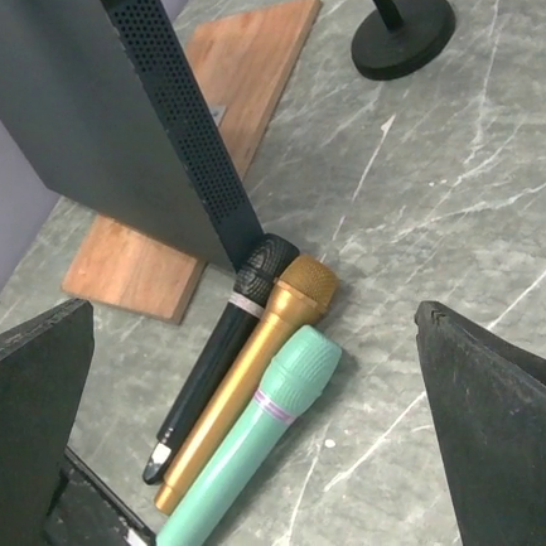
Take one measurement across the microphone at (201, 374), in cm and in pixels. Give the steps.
Actual size: about 23.2 cm
Opposite edges: (142, 475), (282, 238)
Size in pixels = sqrt((282 - 142)^2 + (475 - 238)^2) = 275 px
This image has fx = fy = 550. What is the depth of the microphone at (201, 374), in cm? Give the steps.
Distance from the camera = focal length * actual size / size in pixels = 550 * 23.2 / 275 = 46.4 cm
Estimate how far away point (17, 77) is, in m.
0.57
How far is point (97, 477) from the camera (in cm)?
52.0
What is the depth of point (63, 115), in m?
0.54
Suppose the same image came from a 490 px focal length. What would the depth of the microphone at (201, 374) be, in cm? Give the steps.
Distance from the camera = focal length * actual size / size in pixels = 490 * 23.2 / 275 = 41.3 cm
